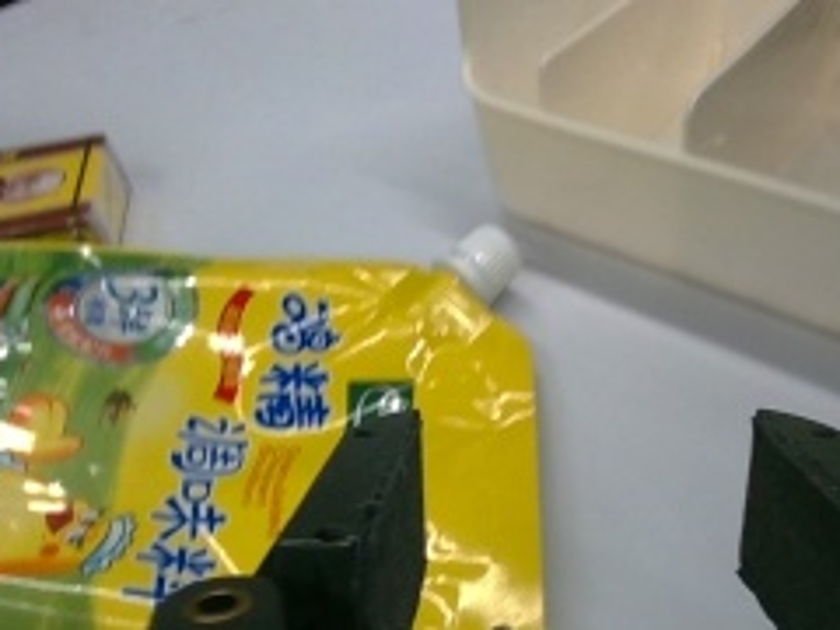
how wide would u say the white cap @ x=481, y=257 is
=> 0.018 meters.
Which is closer to the camera if you compare the white cap @ x=481, y=257 and the small box @ x=43, y=190?
A. the small box B. the white cap
=> B
